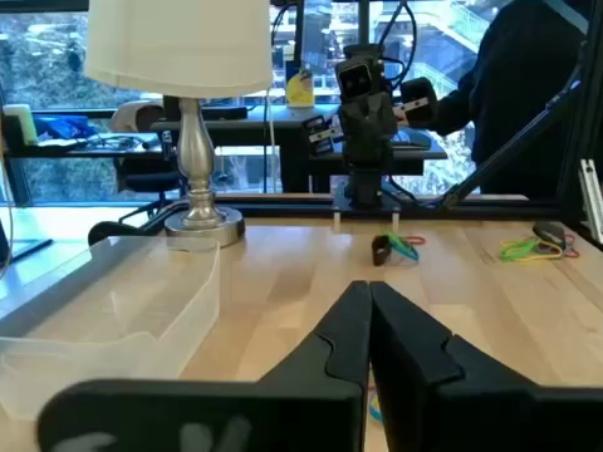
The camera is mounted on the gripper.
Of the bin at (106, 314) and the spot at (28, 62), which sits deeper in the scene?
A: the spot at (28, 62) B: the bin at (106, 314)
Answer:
A
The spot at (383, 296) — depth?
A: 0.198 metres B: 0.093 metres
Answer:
B
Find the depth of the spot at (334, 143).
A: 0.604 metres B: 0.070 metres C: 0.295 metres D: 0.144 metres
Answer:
A
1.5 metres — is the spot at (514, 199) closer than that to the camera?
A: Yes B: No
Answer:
A
